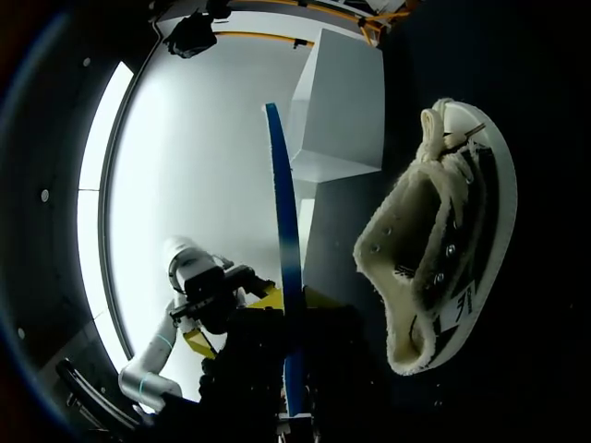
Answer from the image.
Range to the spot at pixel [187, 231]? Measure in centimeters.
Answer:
Roughly 140.3 cm.
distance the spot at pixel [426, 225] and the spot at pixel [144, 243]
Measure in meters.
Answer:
Roughly 1.850 m.
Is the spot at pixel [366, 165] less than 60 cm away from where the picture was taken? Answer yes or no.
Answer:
Yes.
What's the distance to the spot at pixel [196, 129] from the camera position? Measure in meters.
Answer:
Roughly 1.323 m.
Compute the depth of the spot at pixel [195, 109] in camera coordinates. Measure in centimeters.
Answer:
Roughly 129.7 cm.
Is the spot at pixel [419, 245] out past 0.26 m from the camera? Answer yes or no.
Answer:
No.
